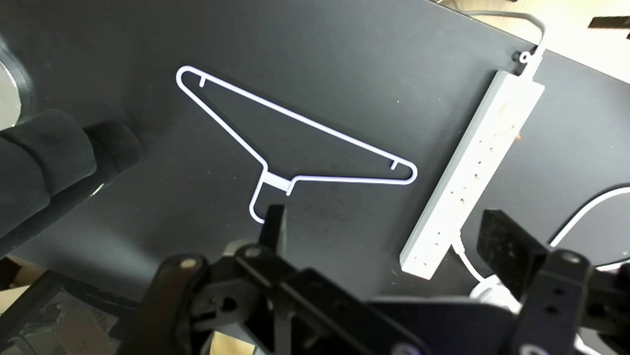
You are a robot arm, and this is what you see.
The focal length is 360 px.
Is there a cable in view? Yes, there is.
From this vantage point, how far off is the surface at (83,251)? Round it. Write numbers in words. seventy-one centimetres
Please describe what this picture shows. A pale clothes hanger and a white power strip with cables lie on a dark surface, with black gripper parts along the bottom edge.
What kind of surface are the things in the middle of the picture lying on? They are lying on a flat, dark surface that looks like a black tabletop.
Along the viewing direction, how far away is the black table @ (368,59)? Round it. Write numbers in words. forty-nine centimetres
